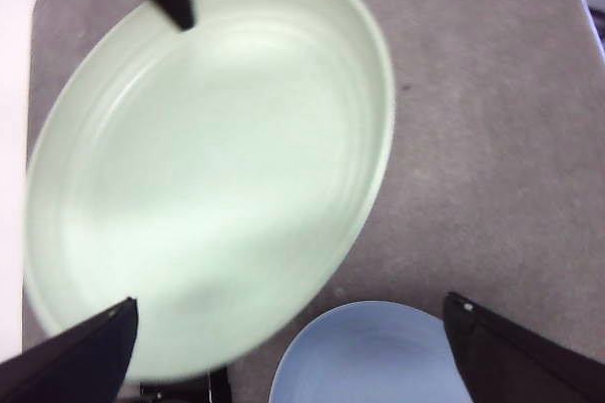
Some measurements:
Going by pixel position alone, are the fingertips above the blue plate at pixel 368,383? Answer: yes
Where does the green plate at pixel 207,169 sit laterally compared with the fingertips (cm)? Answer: left: 4.5 cm
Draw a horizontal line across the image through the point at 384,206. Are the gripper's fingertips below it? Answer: yes
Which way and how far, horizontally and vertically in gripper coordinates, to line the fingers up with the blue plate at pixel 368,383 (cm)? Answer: right: 5.8 cm and down: 17.0 cm
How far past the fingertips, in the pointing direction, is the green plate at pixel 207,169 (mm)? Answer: 124 mm
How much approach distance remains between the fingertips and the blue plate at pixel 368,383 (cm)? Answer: 16.9 cm
